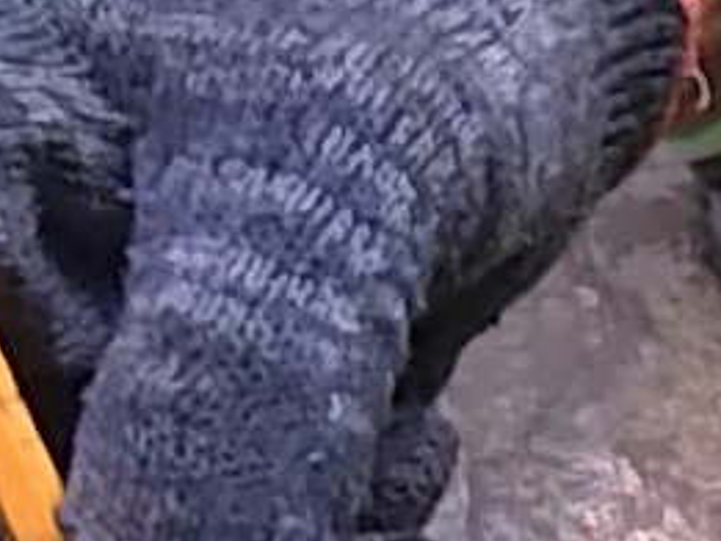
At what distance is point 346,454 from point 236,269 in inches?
0.83

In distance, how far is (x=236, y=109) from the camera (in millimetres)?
185

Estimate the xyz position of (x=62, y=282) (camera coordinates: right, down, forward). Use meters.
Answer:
(-0.033, 0.001, 0.202)

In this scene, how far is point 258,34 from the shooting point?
0.621 ft

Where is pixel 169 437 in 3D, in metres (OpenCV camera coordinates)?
(-0.018, 0.016, 0.173)

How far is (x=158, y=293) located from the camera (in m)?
0.18

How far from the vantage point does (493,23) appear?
0.657 ft

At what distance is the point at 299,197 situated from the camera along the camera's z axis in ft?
0.59

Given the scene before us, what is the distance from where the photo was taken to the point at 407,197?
0.599 ft

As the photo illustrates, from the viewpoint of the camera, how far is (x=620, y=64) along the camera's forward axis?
236 millimetres

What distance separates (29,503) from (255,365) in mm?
27

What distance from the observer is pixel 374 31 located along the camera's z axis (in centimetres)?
18.9

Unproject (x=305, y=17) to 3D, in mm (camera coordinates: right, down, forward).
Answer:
(-6, -26, 190)

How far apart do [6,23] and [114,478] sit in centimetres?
5.3

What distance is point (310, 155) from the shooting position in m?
0.18
